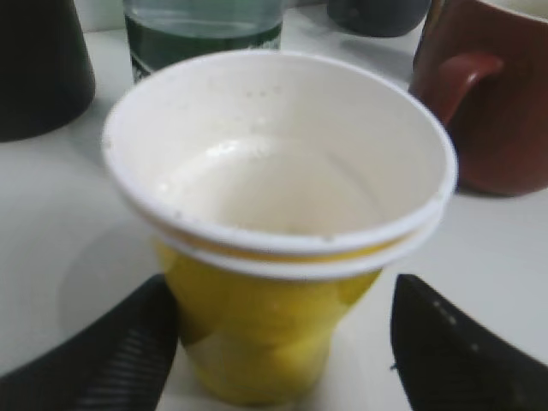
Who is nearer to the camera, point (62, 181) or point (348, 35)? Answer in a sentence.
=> In the depth comparison of point (62, 181) and point (348, 35), the closer one is point (62, 181).
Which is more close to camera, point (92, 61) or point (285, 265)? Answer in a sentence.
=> Comparing point (92, 61) and point (285, 265), the smaller distance from the camera belongs to point (285, 265).
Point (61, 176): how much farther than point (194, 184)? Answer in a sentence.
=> The additional distance from the camera to point (61, 176), beyond point (194, 184), is 80 mm.
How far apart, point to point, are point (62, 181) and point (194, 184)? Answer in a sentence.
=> The direct distance between point (62, 181) and point (194, 184) works out to 108 mm.
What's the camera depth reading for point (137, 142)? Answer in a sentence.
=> The distance from the camera to point (137, 142) is 90 mm.
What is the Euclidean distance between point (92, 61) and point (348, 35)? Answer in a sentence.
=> distance from point (92, 61) to point (348, 35) is roughly 208 mm
